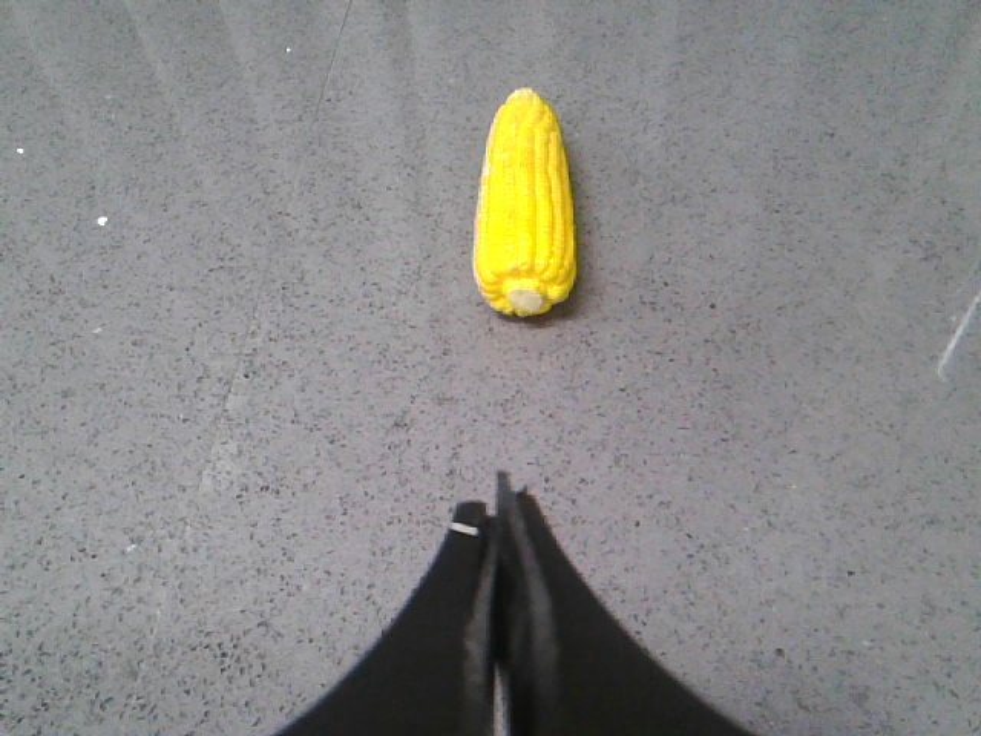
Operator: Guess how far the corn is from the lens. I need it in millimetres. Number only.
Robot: 367
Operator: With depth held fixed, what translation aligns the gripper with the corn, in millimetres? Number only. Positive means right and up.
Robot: [+13, +0]
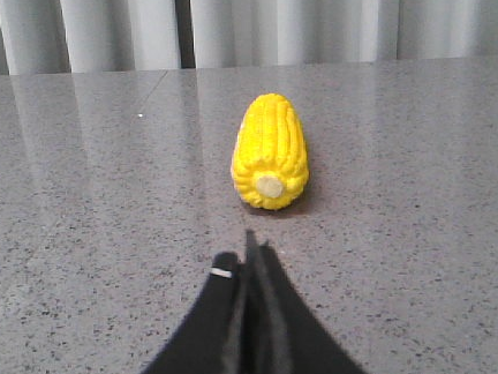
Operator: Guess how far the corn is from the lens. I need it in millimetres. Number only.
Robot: 352
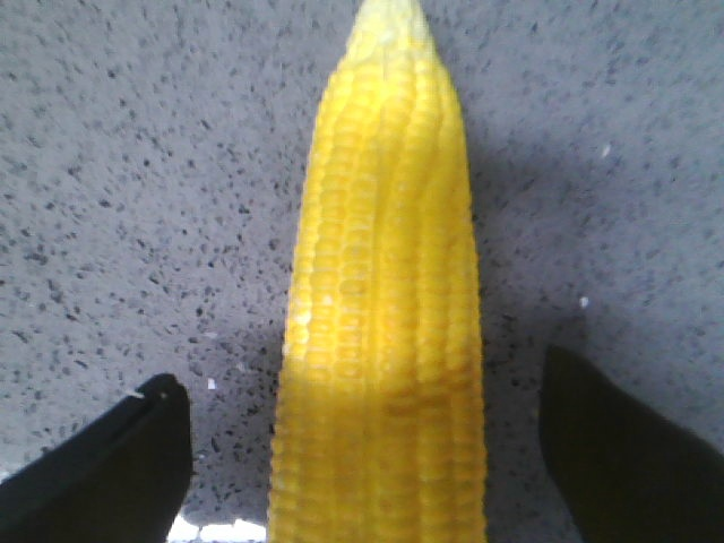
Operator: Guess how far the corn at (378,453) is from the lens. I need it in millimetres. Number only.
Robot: 117
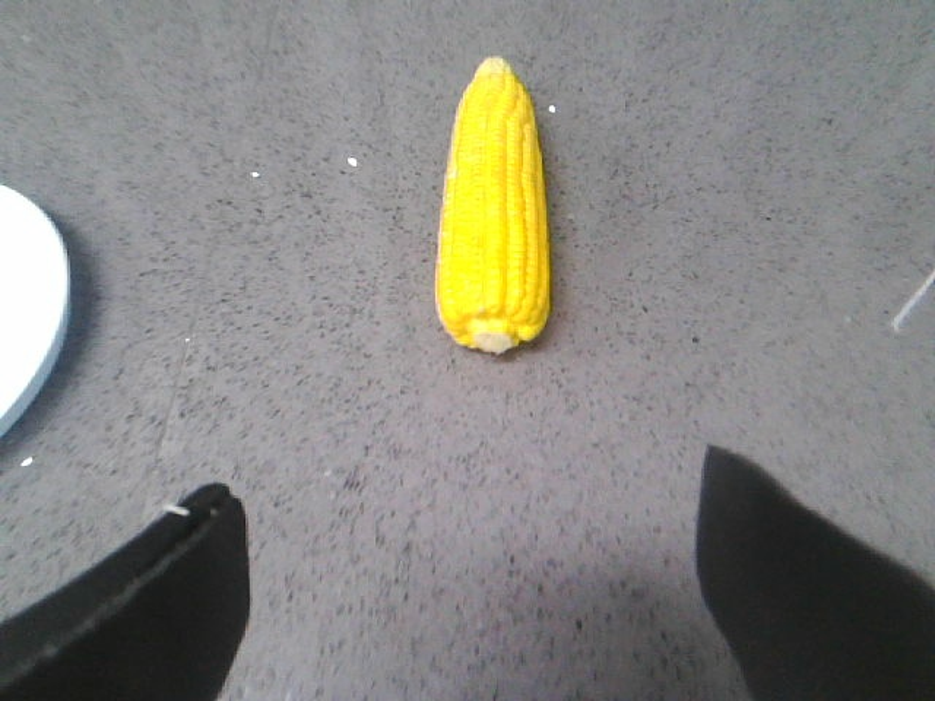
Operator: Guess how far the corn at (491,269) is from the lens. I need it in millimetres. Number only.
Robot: 305
